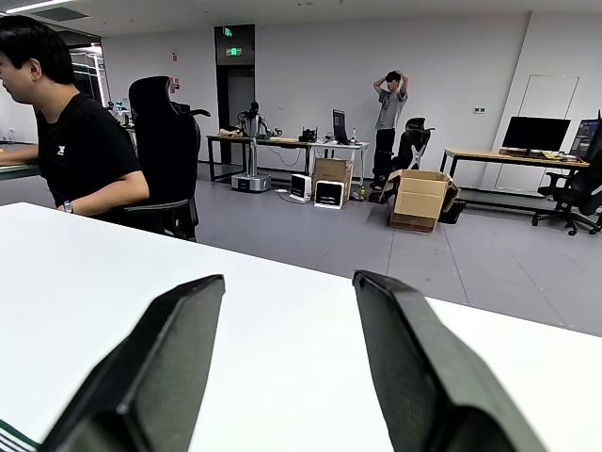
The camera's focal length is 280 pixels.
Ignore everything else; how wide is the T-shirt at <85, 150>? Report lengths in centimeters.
30

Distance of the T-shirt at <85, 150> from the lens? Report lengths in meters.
0.85

